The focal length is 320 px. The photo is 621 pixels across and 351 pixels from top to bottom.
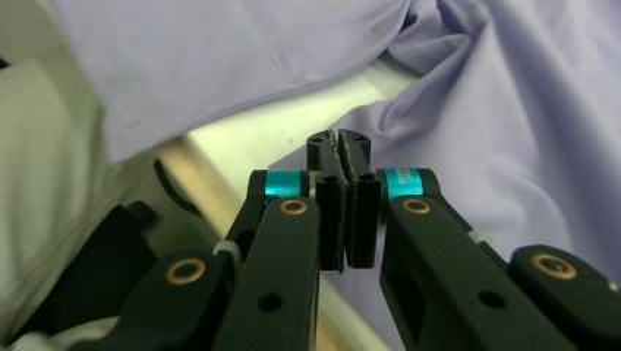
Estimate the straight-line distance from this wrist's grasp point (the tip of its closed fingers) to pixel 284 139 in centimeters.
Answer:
3.3

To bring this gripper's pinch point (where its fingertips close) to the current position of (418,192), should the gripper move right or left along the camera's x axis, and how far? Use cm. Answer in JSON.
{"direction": "right", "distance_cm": 2.0}

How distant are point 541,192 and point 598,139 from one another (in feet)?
0.12

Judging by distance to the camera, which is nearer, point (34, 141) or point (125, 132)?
point (125, 132)

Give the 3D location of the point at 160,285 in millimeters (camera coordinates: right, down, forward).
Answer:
(-26, 20, 56)

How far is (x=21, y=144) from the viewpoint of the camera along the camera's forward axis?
277 mm

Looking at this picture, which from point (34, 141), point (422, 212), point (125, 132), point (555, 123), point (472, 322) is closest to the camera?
point (472, 322)

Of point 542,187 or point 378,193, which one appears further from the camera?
point 542,187

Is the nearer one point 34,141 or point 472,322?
point 472,322

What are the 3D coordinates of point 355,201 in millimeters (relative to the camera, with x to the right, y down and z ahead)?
(12, 7, 84)

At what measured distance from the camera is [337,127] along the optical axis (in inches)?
5.00

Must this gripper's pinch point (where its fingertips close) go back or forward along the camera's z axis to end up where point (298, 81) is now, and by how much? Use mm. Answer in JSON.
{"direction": "forward", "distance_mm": 29}

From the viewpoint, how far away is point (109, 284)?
30.8 centimetres

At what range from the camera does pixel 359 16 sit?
0.16 meters

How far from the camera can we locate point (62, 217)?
0.29m

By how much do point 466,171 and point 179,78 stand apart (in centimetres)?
12.6

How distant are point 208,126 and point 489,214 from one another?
0.378ft

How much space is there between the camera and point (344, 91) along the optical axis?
0.14 metres

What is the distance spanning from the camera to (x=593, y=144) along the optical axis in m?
0.14

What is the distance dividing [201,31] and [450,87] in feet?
0.40

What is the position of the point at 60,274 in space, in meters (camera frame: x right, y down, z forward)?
(-0.235, 0.094, 0.298)

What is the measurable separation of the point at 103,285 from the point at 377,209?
1.067 feet

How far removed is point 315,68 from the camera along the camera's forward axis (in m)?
0.15

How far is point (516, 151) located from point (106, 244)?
356 mm

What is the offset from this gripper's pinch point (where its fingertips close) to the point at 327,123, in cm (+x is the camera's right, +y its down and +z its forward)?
(-0.2, -2.8, 2.2)

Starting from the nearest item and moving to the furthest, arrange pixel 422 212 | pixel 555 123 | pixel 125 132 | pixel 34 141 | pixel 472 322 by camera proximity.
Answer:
1. pixel 472 322
2. pixel 422 212
3. pixel 125 132
4. pixel 555 123
5. pixel 34 141

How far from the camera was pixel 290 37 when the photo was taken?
0.15 meters
